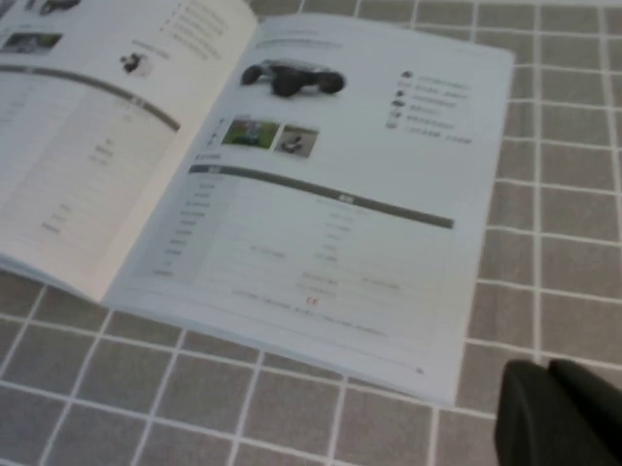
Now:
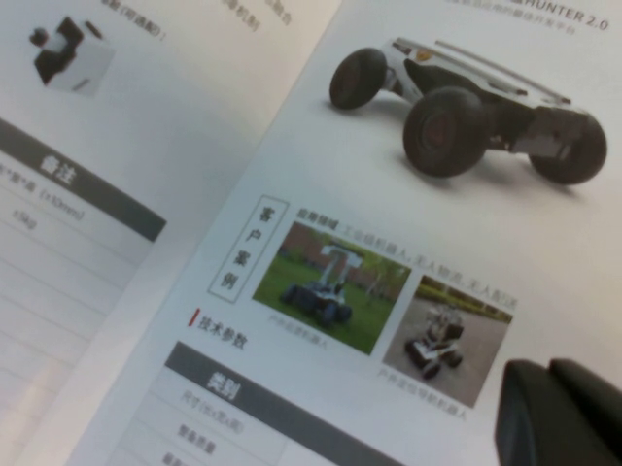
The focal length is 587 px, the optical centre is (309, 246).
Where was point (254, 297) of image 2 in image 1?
[221, 143]
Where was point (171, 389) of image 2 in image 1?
[193, 176]
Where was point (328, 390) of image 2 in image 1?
[255, 161]
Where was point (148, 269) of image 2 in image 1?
[175, 141]
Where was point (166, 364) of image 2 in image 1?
[189, 170]
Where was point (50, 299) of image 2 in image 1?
[140, 147]
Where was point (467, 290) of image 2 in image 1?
[302, 126]
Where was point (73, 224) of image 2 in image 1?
[146, 121]
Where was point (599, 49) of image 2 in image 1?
[340, 53]
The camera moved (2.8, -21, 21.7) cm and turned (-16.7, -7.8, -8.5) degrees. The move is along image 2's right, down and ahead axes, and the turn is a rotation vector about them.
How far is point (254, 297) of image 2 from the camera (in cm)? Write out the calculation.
Match in image 1: (221, 143)
Lens distortion: small
Without the rotation = (221, 143) rotated by (16.7, 7.8, 8.5) degrees = (328, -54)
Parallax in y = -54 - 297 = -351 px
Pixels from centre = -54 - 246 = -300 px
Depth = (focal length * move down - pixels from centre * move ahead) / parallax = (587 * (-21) - (-300) * 21.7) / (-351) = (-12327 - (-6510)) / (-351) = -5817 / (-351) = 16.6 cm
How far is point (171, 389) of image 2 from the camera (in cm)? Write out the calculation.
Match in image 1: (193, 176)
Lens distortion: small
Without the rotation = (193, 176) rotated by (16.7, 7.8, 8.5) degrees = (294, -18)
Parallax in y = -18 - 389 = -407 px
Pixels from centre = -18 - 246 = -264 px
Depth = (focal length * move down - pixels from centre * move ahead) / parallax = (587 * (-21) - (-264) * 21.7) / (-407) = (-12327 - (-5728.8)) / (-407) = -6598.2 / (-407) = 16.2 cm
